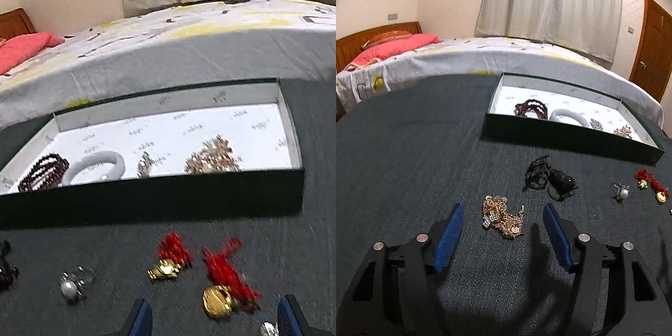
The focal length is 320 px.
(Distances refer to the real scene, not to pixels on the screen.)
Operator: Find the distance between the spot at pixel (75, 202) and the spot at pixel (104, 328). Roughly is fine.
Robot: 11 centimeters.
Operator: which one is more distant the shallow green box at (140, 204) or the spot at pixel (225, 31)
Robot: The spot at pixel (225, 31).
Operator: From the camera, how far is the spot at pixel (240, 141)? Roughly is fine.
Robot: 31 centimeters.
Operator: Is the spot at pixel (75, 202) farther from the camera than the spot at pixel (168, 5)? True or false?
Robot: False.
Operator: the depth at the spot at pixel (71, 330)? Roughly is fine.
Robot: 17 centimeters.
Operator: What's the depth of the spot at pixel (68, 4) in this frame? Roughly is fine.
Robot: 200 centimeters.
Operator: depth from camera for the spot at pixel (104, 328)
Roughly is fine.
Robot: 17 centimeters.
